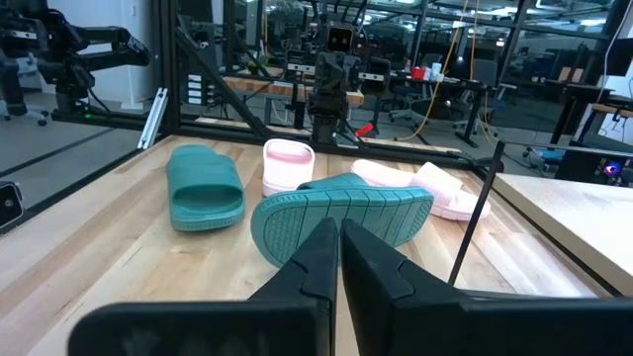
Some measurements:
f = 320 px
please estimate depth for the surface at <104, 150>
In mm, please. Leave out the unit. 642
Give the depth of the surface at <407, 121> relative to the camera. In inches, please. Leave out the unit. 197.8
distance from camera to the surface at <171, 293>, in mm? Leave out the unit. 311
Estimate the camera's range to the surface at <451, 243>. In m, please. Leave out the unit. 0.460
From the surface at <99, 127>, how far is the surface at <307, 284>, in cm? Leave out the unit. 89.9
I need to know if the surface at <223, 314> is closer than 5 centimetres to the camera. yes
